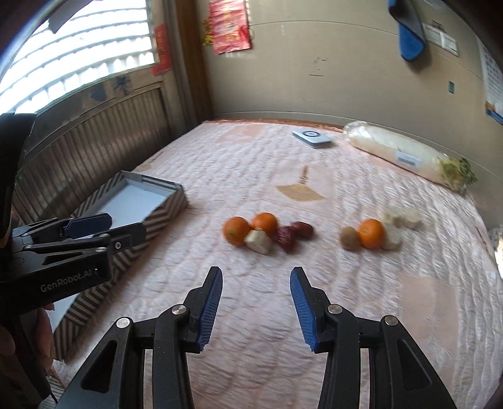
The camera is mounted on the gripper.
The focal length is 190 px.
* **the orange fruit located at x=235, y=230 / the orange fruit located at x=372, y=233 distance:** 15.2 centimetres
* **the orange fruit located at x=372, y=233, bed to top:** 3.0 centimetres
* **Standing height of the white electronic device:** 1.8 centimetres
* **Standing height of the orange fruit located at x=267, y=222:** 2.4 centimetres
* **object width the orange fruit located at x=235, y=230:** 2.8 centimetres
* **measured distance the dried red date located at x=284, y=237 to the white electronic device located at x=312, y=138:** 29.8 centimetres
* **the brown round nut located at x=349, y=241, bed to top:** 1.9 centimetres
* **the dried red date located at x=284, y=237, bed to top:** 1.7 centimetres
